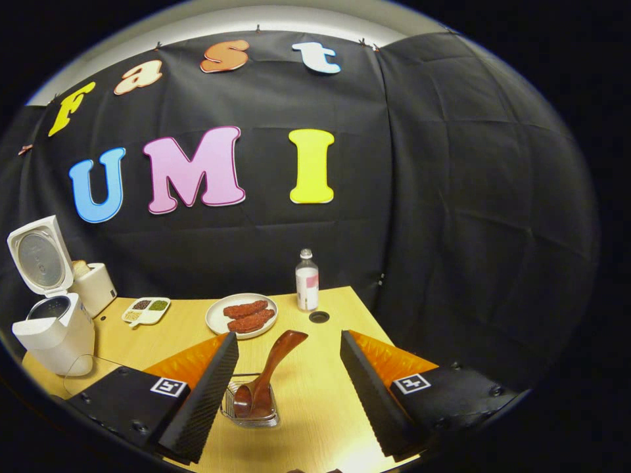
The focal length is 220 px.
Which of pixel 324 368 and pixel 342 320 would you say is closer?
pixel 324 368

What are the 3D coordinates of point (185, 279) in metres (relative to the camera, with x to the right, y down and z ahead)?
(-0.472, 0.180, 0.652)

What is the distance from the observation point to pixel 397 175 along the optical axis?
803 mm

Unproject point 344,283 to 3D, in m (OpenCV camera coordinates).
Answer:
(0.126, 0.222, 0.860)

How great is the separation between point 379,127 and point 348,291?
0.777m

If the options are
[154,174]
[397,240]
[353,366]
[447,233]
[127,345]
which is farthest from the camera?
[397,240]

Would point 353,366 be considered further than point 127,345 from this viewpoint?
No

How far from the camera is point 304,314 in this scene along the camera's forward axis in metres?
0.533

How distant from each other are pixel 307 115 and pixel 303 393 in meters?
0.931

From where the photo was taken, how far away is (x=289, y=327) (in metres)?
0.477

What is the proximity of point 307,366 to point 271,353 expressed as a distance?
0.182 meters

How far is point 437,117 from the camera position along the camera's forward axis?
1.988ft

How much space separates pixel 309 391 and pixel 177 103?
3.335 ft

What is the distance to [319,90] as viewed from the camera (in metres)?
0.672

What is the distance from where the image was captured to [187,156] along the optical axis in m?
0.564

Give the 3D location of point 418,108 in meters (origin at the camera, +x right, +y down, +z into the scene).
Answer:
(0.469, -0.620, 0.664)

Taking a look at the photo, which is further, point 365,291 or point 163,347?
point 365,291

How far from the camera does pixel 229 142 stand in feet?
1.976

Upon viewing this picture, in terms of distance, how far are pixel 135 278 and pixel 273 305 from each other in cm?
58.1

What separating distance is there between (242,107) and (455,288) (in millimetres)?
1058

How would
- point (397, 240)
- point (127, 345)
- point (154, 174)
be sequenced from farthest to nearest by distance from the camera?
point (397, 240) > point (154, 174) > point (127, 345)

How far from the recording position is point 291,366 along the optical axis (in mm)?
343

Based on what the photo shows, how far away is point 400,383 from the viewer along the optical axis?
6.5 cm
